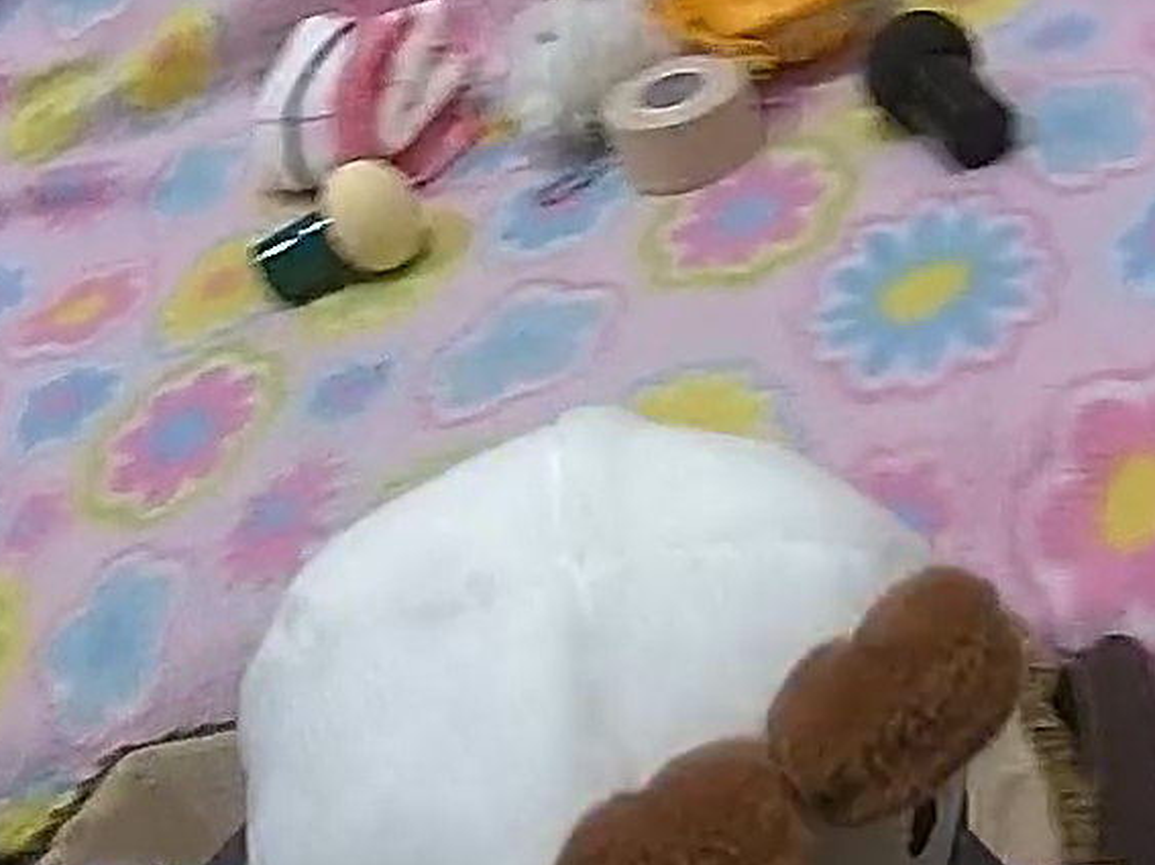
**Question:** Cutting a taut straight cable from the camera to each object, which object, the tape roll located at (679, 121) or the plush toy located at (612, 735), gets the shorter cable?
**Answer:** The plush toy.

**Question:** Does `assert z(the tape roll) >= z(the plush toy)` pass, with z the distance along the camera's optical axis?
**Answer:** Yes.

